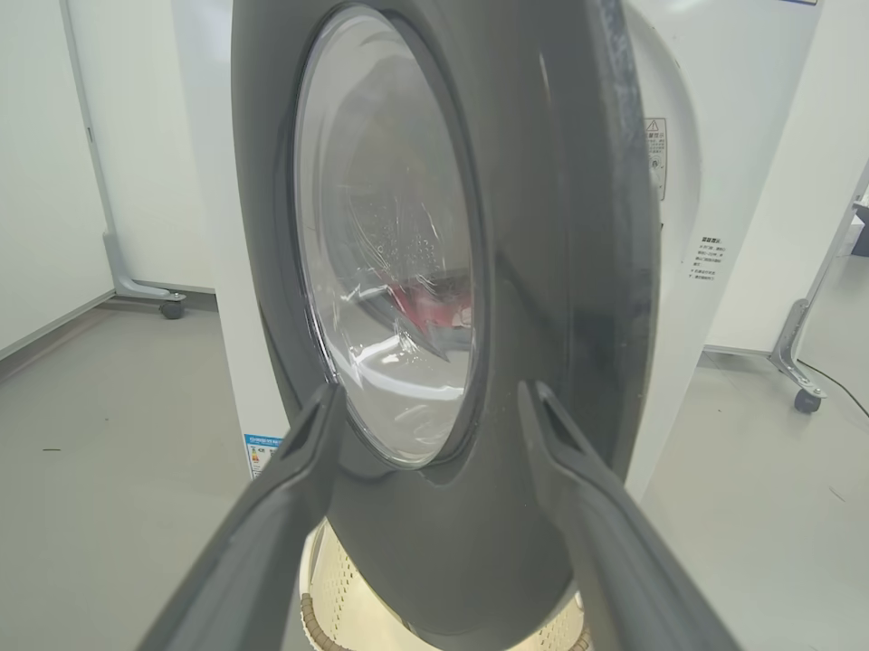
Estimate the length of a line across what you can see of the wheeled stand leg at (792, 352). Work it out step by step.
Actual span ≈ 21.5 cm
Edges: (787, 320), (803, 412)
Span in the image = sqrt((803 - 787)^2 + (412 - 320)^2) = 93 px
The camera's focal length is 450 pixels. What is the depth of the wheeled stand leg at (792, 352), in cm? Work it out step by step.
Distance = focal length * actual span / span in the image = 450 * 21.5 / 93 = 104.0 cm
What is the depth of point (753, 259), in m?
0.968
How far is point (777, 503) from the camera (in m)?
0.714
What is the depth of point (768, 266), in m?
0.972
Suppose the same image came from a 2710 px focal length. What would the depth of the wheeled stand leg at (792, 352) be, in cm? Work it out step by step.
Distance = focal length * actual span / span in the image = 2710 * 21.5 / 93 = 626.5 cm
